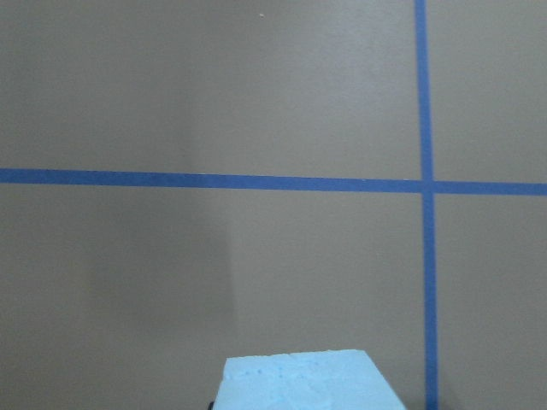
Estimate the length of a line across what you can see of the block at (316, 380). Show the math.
Actual size ≈ 5.7 cm
Endpoints: (223, 380), (385, 380)
Size in the image = 385 − 223 = 162 px
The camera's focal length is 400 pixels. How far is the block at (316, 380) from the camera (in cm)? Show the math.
Distance = focal length × actual size ÷ size in the image = 400 × 5.7 ÷ 162 = 14.1 cm
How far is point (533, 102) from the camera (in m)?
0.328
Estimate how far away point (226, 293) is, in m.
0.278
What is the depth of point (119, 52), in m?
0.285
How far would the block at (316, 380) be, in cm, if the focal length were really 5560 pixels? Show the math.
Distance = focal length × actual size ÷ size in the image = 5560 × 5.7 ÷ 162 = 195.6 cm
